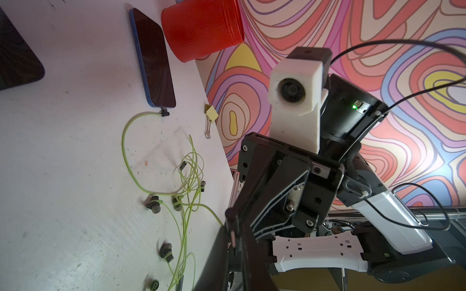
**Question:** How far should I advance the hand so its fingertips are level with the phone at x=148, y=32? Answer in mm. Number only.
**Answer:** 269

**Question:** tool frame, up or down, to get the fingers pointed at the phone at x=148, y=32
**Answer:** up

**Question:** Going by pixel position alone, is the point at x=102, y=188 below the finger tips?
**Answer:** No.

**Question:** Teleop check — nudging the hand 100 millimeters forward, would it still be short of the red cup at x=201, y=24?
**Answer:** Yes.

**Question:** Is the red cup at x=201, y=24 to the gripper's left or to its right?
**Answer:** left

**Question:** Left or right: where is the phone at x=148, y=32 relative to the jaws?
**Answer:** left

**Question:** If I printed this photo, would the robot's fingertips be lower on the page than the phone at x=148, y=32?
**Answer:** Yes.

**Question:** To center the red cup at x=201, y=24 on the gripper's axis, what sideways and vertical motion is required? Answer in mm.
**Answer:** left 65 / up 139

